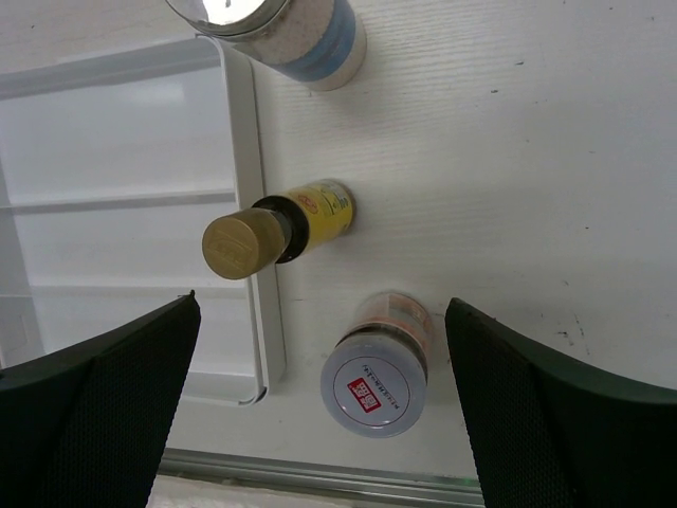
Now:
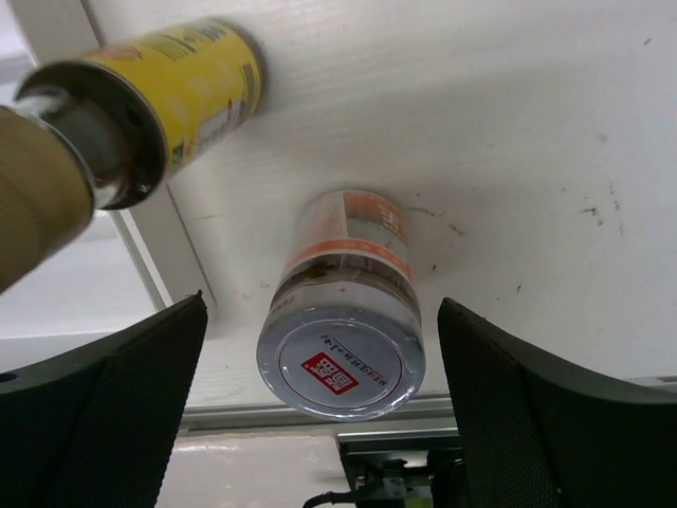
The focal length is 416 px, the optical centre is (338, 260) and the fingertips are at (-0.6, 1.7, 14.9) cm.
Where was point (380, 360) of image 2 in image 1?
[397, 389]
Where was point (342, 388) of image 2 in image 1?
[370, 408]
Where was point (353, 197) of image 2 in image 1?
[396, 298]
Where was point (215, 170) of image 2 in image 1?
[309, 269]
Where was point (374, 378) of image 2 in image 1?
[392, 402]
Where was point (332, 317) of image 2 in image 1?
[371, 354]
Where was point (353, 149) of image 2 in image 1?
[401, 267]
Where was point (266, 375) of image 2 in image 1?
[322, 393]
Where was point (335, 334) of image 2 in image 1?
[371, 365]
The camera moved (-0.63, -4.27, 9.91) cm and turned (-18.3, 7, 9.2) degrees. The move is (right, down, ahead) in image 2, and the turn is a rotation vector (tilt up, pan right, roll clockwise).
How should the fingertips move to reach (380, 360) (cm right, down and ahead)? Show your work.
Match in image 1: (397, 389)
Lens distortion: small
Without the rotation = (397, 389) rotated by (18.3, -7, -9.2) degrees = (353, 246)
Disparity in y = 246 - 360 = -114 px
Pixels from centre = 246 - 260 = -14 px
Depth = (focal length * move down - pixels from centre * move ahead) / disparity = (416 * (-4.27) - (-14) * 9.91) / (-114) = (-1776.32 - (-138.74)) / (-114) = -1637.58 / (-114) = 14.4 cm
Right of the camera = (x - centre x) * depth / focal length = (380 - 338) * 14.4 / 416 = 1.5 cm
Down from the camera = (y - centre y) * depth / focal length = (360 - 260) * 14.4 / 416 = 3.5 cm
Offset = (right, down, depth) - fingertips = (1.5, 3.5, 14.4) - (-0.6, 1.7, 14.9) = (2.1, 1.8, -0.5) cm
Would the fingertips close on that exact spot? maybe
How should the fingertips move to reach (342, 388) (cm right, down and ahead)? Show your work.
Match in image 1: (370, 408)
Lens distortion: small
Without the rotation = (370, 408) rotated by (18.3, -7, -9.2) degrees = (330, 267)
Disparity in y = 267 - 388 = -121 px
Pixels from centre = 267 - 260 = 7 px
Depth = (focal length * move down - pixels from centre * move ahead) / disparity = (416 * (-4.27) - 7 * 9.91) / (-121) = (-1776.32 - 69.37) / (-121) = -1845.69 / (-121) = 15.3 cm
Right of the camera = (x - centre x) * depth / focal length = (342 - 338) * 15.3 / 416 = 0.1 cm
Down from the camera = (y - centre y) * depth / focal length = (388 - 260) * 15.3 / 416 = 4.7 cm
Offset = (right, down, depth) - fingertips = (0.1, 4.7, 15.3) - (-0.6, 1.7, 14.9) = (0.7, 3.0, 0.4) cm
Would the fingertips close on that exact spot? no
